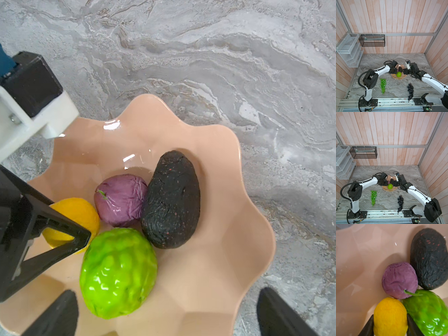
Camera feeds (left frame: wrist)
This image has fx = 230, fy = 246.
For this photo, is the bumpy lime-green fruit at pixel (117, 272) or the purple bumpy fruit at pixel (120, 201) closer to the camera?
The bumpy lime-green fruit
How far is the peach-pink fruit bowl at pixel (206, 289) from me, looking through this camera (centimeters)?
About 20.1 cm
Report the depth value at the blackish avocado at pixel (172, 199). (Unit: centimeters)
About 20.6 cm
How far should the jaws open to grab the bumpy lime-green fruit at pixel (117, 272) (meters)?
About 0.066 m
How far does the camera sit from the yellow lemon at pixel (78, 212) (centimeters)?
About 21.9 cm
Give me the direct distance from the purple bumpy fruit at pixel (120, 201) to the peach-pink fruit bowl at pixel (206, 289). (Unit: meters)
About 0.110 m
